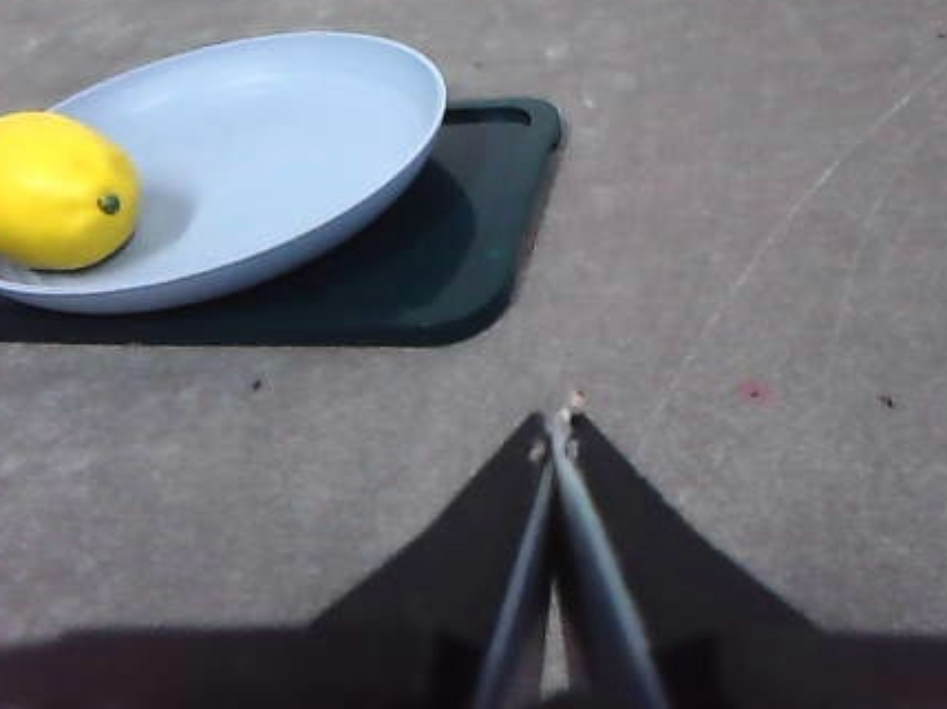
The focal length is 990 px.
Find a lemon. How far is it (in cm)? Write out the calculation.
Location: (43, 191)
Endpoints: (9, 260), (78, 122)
Apparent size = √((78 − 9)² + (260 − 122)²) = 154 px
Actual size ≈ 5.6 cm
Distance from the camera = focal length × actual size ÷ apparent size = 990 × 5.6 ÷ 154 = 36.0 cm
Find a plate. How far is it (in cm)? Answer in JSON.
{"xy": [274, 140], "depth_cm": 44.4}
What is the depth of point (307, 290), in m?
0.358
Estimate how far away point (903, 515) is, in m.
0.254
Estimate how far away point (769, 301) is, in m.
0.330
